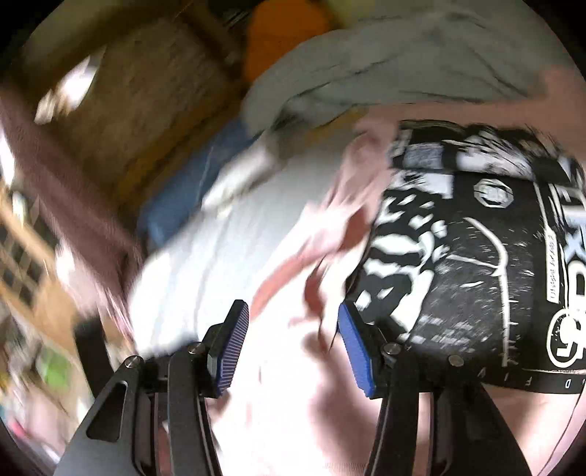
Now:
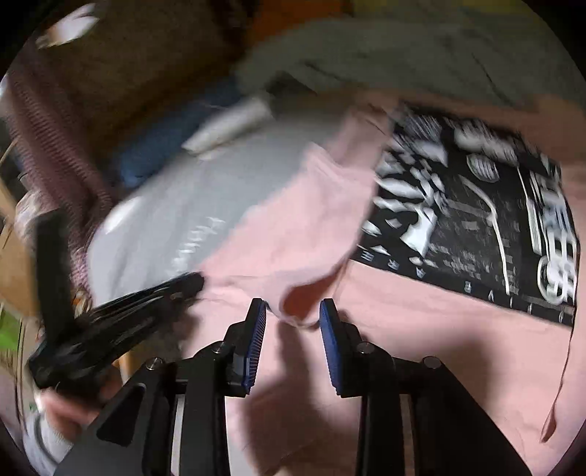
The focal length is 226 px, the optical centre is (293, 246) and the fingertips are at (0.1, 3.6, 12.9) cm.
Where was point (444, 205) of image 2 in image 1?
[442, 257]
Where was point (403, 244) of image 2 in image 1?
[392, 322]
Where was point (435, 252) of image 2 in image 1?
[426, 326]
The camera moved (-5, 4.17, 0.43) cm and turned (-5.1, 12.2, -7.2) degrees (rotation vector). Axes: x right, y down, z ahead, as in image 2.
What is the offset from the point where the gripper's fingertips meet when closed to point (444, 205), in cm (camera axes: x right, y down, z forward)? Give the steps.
Same point in image 1: (442, 257)
Lens distortion: too large to triangulate
Depth ~ 15.5 cm
Right of the camera ~ 12.7 cm
Down from the camera ~ -3.5 cm
From the fingertips = (right, down, depth) - fingertips = (12.7, -3.5, 15.5) - (0.1, 3.6, 12.9) = (12.6, -7.1, 2.6) cm
Between the fingers? no
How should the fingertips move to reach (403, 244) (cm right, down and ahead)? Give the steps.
Same point in image 1: (392, 322)
Lens distortion: significant, but it mostly cancels in the depth
With the camera's turn undone = (392, 322) rotated by (5.1, -12.2, 7.2) degrees = (329, 304)
Shift in x = 329 - 403 = -74 px
Pixels from centre = 329 - 293 = 36 px
Depth = (focal length * move right - pixels from centre * move ahead) / shift = (226 * (-5) - 36 * 0.43) / (-74) = (-1130 - 15.48) / (-74) = -1145.48 / (-74) = 15.5 cm
Right of the camera ~ 8.3 cm
Down from the camera ~ -0.2 cm
From the fingertips = (right, down, depth) - fingertips = (8.3, -0.2, 15.5) - (0.1, 3.6, 12.9) = (8.2, -3.8, 2.6) cm
Between the fingers? no
